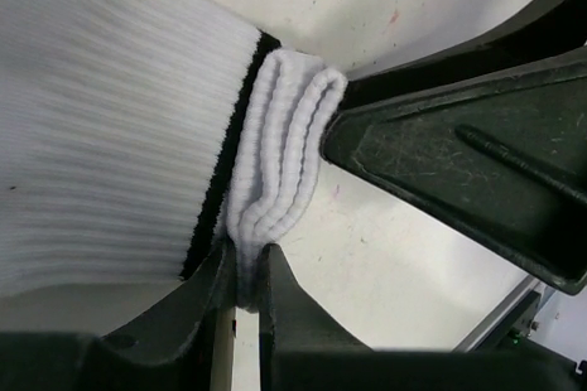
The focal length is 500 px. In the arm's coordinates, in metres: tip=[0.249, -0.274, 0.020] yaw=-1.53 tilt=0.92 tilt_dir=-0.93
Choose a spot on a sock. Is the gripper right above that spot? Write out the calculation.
Sock: pixel (61, 92)
Going straight down, the gripper lands at: (230, 241)
Error right in the picture ~ -0.047 m
Error up in the picture ~ 0.055 m
Picture right, in the arm's axes = (cos(yaw), sin(yaw)) = (cos(-1.53), sin(-1.53)) = (0.041, -0.999)
Picture up, in the arm's axes = (-sin(yaw), cos(yaw)) = (0.999, 0.041)
Move = error right * picture right + error up * picture up = -0.047 * (0.041, -0.999) + 0.055 * (0.999, 0.041) = (0.053, 0.049) m
Goal = tip + move = (0.249, -0.274) + (0.053, 0.049) = (0.302, -0.225) m
Distance to move = sqrt(0.053**2 + 0.049**2) = 0.072 m
Lined up (within 0.02 m)? 0.072 >= 0.02, so no
